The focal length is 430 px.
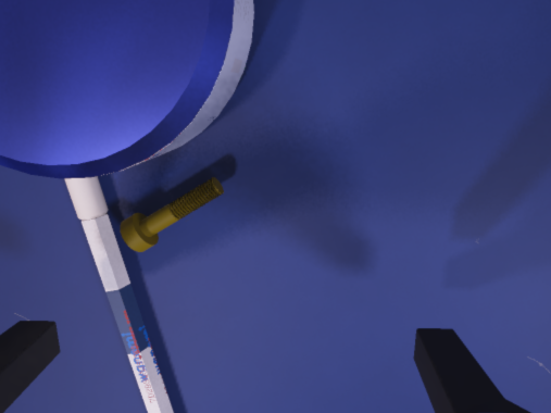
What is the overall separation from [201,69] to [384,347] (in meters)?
0.107

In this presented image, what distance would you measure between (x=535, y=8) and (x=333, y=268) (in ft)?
0.308

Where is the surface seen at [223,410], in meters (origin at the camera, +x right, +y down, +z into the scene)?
(-0.019, 0.074, 0.159)

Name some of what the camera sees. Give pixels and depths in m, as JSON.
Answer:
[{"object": "bolt", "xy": [147, 228], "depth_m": 0.134}, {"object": "can", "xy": [76, 35], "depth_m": 0.096}, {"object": "pencil", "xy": [133, 333], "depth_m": 0.145}]

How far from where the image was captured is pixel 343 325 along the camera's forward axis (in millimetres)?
145

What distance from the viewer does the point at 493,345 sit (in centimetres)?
14.1

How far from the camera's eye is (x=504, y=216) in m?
0.129

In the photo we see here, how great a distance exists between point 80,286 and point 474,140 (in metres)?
0.136

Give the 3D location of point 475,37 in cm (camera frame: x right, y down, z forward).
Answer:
(5.6, -4.7, 11.8)

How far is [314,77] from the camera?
0.126 metres

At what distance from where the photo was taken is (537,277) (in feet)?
0.437

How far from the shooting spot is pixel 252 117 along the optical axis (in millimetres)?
131

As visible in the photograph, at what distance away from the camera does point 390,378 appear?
14.8cm

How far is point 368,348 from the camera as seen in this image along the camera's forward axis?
14.6 centimetres
